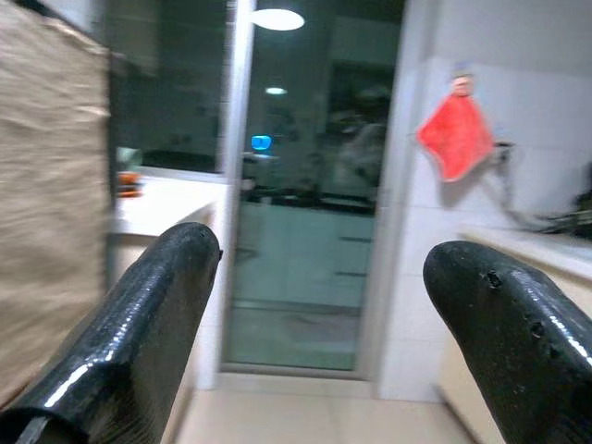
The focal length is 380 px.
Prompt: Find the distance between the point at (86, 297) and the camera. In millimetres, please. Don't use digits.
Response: five hundred fifty-six millimetres

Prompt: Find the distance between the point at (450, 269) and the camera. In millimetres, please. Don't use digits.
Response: ninety millimetres

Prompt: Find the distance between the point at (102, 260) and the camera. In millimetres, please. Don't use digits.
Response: six hundred millimetres

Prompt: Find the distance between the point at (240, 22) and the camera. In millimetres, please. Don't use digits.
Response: one thousand one hundred ninety-four millimetres

